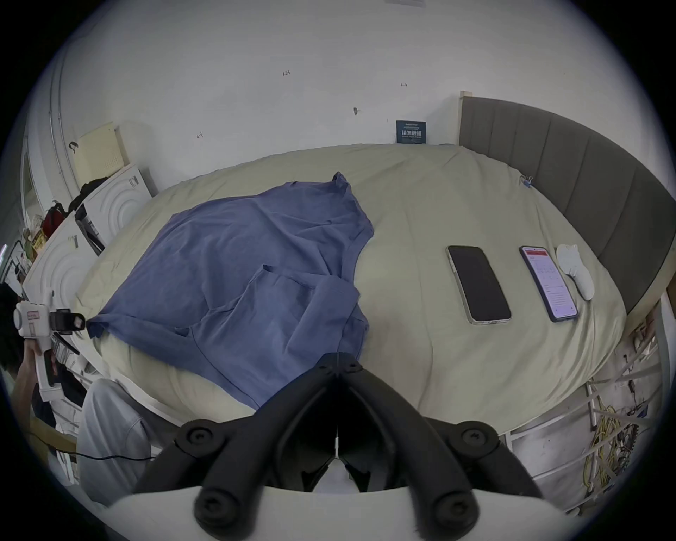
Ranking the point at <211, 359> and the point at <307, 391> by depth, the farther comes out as the point at <211, 359>.
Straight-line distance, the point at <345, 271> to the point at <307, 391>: 22.3cm.
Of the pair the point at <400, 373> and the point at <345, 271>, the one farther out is the point at <345, 271>.
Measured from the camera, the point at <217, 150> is 97.9cm away.
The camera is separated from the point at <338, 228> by 34.3cm.
